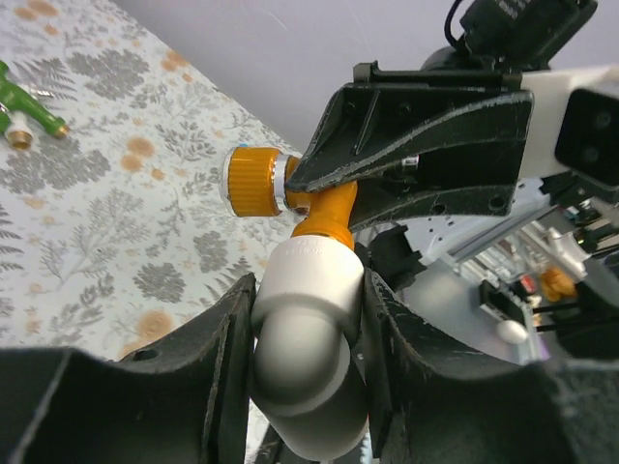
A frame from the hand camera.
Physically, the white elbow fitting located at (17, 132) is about 47 mm in length.
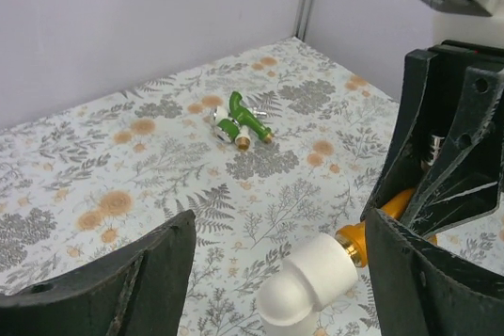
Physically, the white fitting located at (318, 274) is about 66 mm in length.
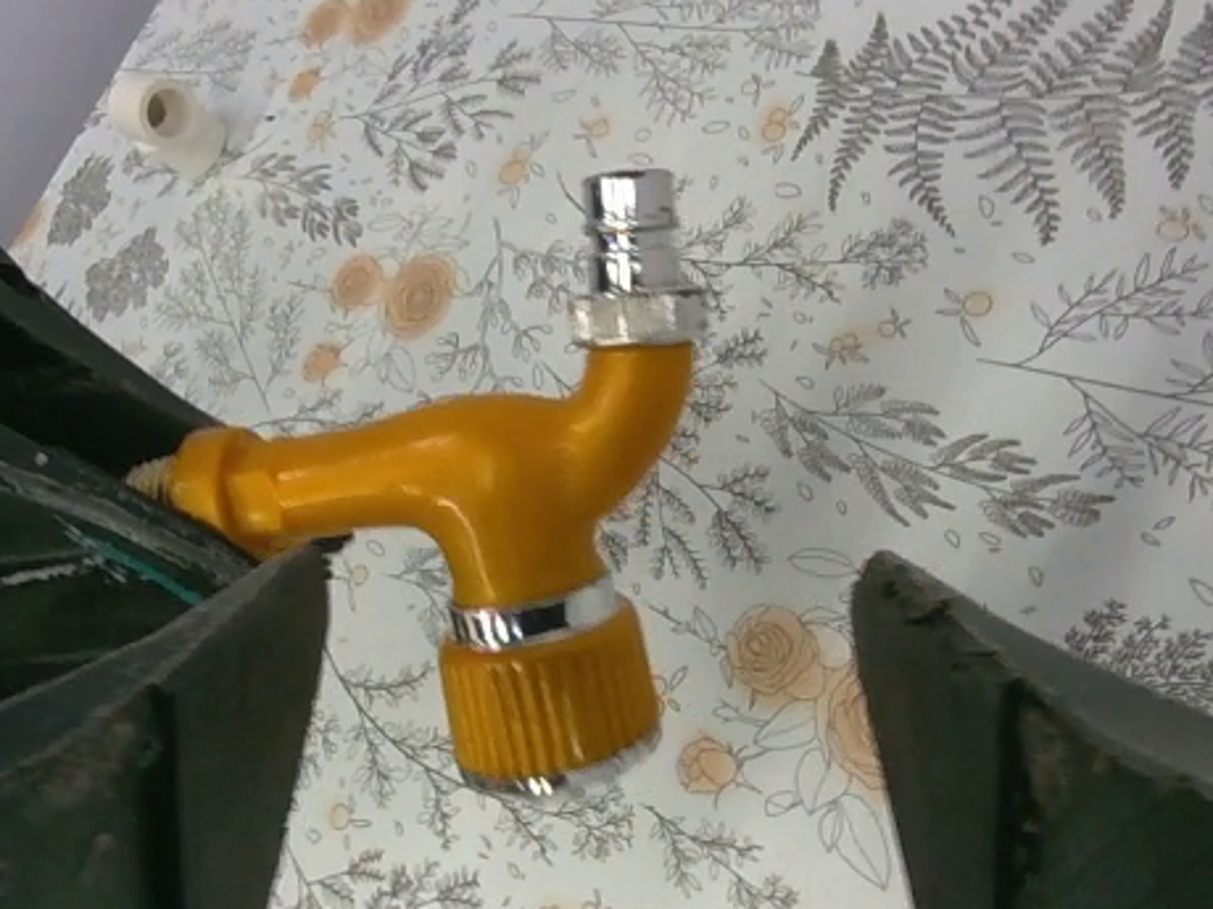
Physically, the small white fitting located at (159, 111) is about 61 mm in length.
